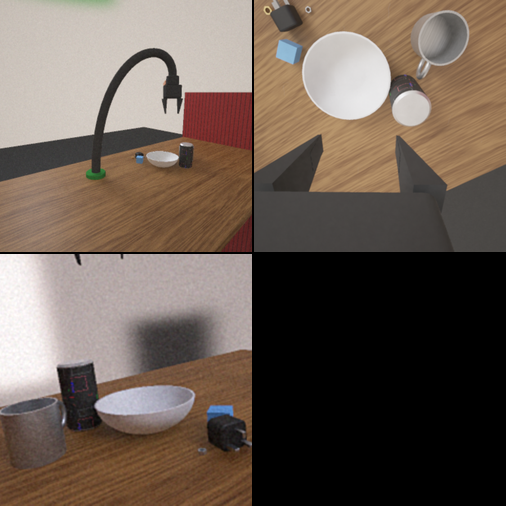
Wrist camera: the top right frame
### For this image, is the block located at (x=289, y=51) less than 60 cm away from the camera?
yes

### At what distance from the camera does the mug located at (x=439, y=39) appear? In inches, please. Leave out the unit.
15

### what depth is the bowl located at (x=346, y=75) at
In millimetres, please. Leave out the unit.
407

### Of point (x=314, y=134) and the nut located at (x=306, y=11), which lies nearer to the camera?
nut located at (x=306, y=11)

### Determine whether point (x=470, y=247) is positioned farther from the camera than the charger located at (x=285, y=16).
yes

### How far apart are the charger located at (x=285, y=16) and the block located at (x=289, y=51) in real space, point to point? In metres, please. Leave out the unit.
0.06

